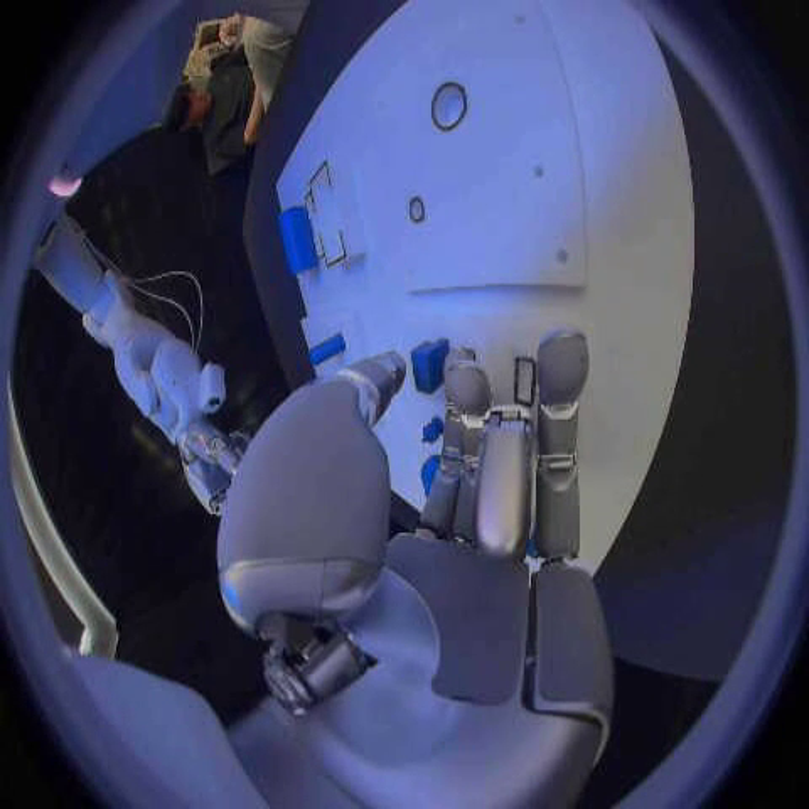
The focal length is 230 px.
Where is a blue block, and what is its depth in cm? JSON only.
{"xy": [295, 228], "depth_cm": 18.8}
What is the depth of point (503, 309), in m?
0.111
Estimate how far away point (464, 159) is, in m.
0.085
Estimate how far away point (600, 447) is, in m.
0.098
